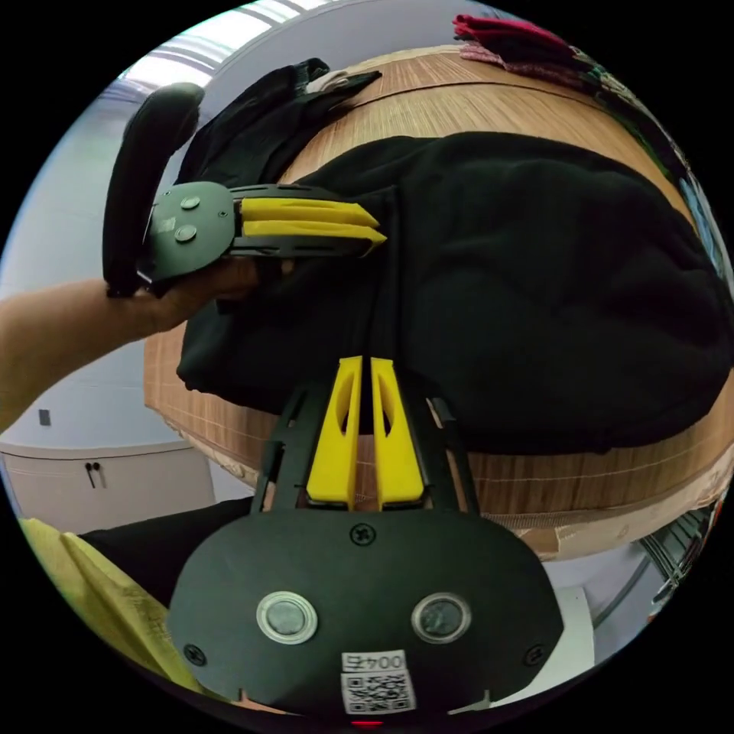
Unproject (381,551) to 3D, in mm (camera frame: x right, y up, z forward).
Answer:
(4, -43, 41)

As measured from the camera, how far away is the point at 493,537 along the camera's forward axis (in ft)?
0.13

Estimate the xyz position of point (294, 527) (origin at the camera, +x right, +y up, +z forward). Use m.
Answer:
(-0.019, -0.040, 0.045)

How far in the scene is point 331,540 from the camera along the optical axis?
43mm

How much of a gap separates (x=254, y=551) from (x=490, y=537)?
0.06 m

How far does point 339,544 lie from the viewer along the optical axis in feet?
0.14

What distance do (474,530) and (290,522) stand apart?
50 millimetres

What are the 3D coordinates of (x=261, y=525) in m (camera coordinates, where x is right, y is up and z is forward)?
(-0.028, -0.041, 0.045)

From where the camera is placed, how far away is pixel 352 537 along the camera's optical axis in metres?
0.04

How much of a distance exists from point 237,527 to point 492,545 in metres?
0.07

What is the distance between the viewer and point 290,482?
6.3 centimetres

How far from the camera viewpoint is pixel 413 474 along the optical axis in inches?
2.65

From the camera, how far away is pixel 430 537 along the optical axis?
0.04 metres

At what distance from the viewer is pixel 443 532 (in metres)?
0.04

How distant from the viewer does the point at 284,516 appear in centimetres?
4.8
